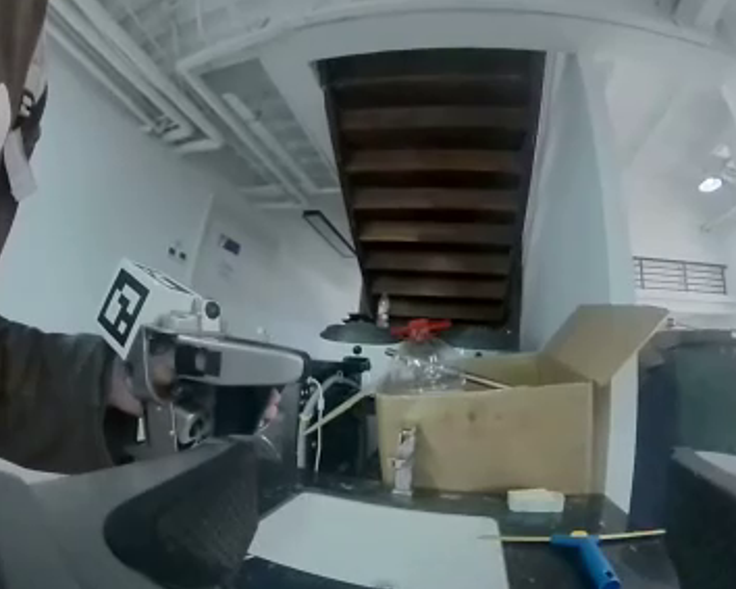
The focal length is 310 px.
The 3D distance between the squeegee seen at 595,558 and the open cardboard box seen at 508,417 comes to 374 mm.
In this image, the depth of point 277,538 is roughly 466 mm.
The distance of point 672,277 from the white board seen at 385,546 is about 6364 mm.
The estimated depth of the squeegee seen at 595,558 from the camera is 285 mm.
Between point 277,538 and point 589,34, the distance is 2057 mm.
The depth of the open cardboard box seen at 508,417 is 646 mm.
